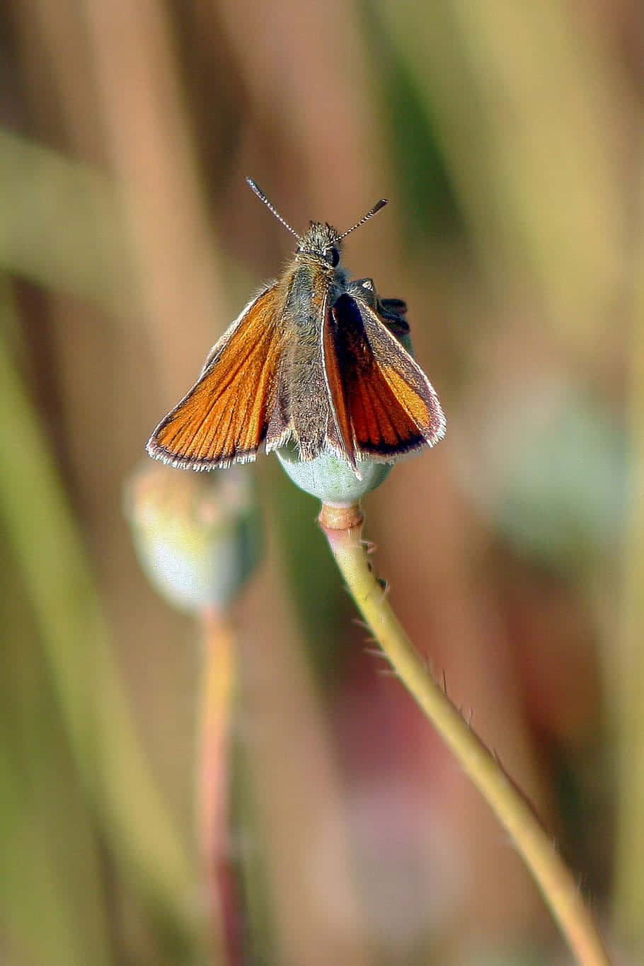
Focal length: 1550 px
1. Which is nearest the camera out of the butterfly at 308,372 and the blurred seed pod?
butterfly
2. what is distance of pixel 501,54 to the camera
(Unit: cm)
15.5
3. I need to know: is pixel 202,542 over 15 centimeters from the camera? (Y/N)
N
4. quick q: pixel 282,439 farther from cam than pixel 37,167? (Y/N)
N
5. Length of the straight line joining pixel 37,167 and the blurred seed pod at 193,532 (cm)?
5.9
